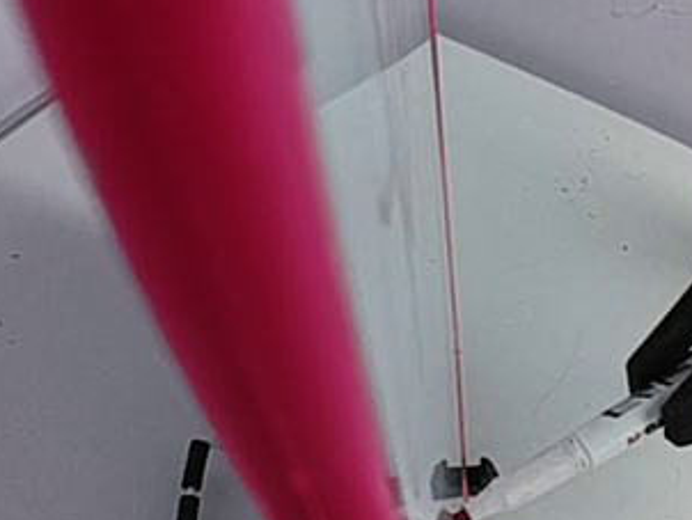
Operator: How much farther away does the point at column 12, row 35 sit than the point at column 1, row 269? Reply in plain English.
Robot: 10.8 centimeters, approximately.
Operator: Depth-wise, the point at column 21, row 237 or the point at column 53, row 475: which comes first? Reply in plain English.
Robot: Should be the point at column 53, row 475.
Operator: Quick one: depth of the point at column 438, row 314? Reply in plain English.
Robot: Approximately 50.1 centimeters.
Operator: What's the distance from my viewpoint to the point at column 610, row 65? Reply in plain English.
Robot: Maybe 70.2 centimeters.
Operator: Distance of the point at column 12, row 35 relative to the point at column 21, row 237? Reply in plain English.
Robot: About 19.6 centimeters, straight-line.
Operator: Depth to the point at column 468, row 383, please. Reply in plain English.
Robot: 46.7 centimeters or so.
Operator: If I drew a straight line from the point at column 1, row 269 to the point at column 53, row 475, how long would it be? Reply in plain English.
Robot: The distance is about 15.2 centimeters.
